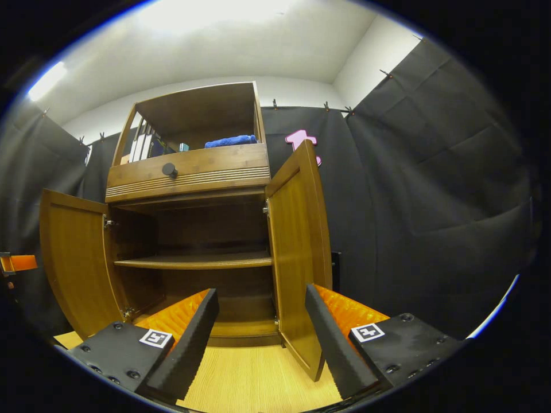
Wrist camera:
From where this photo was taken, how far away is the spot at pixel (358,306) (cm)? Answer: approximately 9.7cm
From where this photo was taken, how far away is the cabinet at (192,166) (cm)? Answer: approximately 49.4cm
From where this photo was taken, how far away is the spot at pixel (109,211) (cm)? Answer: approximately 44.1cm
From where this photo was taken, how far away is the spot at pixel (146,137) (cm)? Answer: approximately 58.6cm
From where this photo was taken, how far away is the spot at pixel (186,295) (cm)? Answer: approximately 73.7cm
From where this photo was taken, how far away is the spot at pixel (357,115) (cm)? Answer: approximately 115.6cm
